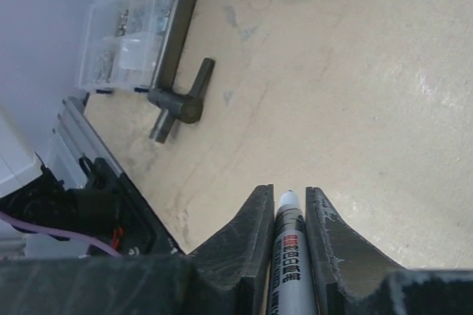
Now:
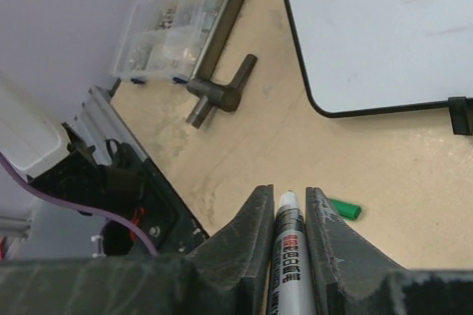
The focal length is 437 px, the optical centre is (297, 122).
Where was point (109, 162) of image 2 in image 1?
[84, 180]
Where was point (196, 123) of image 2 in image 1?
[160, 138]
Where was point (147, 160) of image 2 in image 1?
[122, 175]
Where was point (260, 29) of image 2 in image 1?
[215, 29]
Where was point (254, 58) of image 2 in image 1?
[211, 62]
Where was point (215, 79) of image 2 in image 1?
[176, 87]
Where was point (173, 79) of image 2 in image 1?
[135, 89]
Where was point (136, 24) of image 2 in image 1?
[95, 31]
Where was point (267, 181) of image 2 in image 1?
[235, 197]
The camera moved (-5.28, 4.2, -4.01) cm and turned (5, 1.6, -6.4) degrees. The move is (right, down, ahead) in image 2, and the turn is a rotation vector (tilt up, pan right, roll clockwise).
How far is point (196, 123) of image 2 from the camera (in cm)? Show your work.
Match in image 1: (160, 138)
Lens distortion: small
With the camera's turn undone = (160, 138) rotated by (-5, -1.6, 6.4) degrees = (143, 160)
Disparity in x = 143 - 196 = -53 px
Pixels from centre = 143 - 297 = -154 px
Depth = (focal length * move right - pixels from centre * move ahead) / disparity = (437 * (-5.28) - (-154) * (-4.01)) / (-53) = (-2307.36 - 617.54) / (-53) = -2924.9 / (-53) = 55.2 cm
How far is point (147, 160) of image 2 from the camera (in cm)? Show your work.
Match in image 1: (122, 175)
Lens distortion: small
With the camera's turn undone = (122, 175) rotated by (-5, -1.6, 6.4) degrees = (98, 194)
Disparity in x = 98 - 147 = -49 px
Pixels from centre = 98 - 297 = -199 px
Depth = (focal length * move right - pixels from centre * move ahead) / disparity = (437 * (-5.28) - (-199) * (-4.01)) / (-49) = (-2307.36 - 797.99) / (-49) = -3105.35 / (-49) = 63.4 cm
